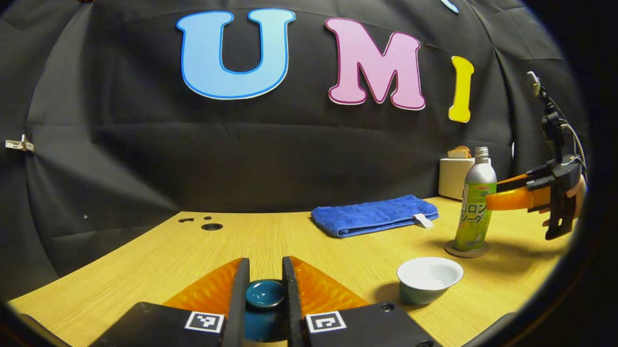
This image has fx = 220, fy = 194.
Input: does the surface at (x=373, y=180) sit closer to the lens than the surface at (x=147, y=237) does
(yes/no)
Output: no
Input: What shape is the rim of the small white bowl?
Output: Round
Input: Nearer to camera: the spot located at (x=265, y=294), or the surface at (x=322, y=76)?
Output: It looks like the spot located at (x=265, y=294) is nearer.
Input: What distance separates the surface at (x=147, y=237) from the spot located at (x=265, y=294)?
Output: 41.1 centimeters or so.
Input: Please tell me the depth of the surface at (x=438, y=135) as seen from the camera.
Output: Somewhere near 70.3 centimeters.
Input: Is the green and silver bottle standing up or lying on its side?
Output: Standing upright
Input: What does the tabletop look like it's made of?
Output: Light-coloured wood
